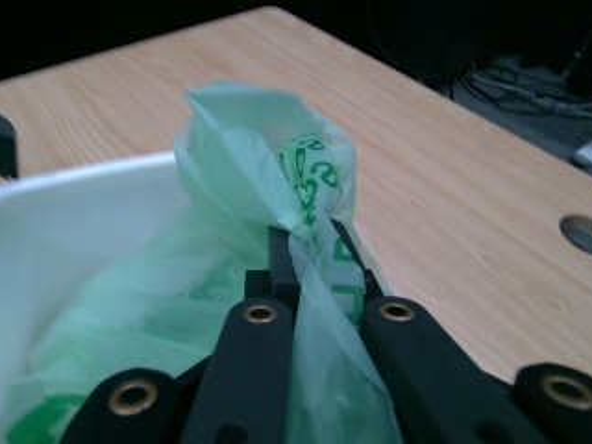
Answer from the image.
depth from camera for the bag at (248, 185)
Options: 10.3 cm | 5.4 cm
10.3 cm
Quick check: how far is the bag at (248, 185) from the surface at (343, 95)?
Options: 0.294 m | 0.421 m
0.421 m
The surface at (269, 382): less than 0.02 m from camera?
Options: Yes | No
No
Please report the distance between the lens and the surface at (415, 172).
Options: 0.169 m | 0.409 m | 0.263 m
0.409 m
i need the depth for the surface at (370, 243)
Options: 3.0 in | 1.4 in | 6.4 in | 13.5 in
13.5 in
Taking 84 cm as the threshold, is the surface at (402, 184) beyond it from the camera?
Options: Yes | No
No
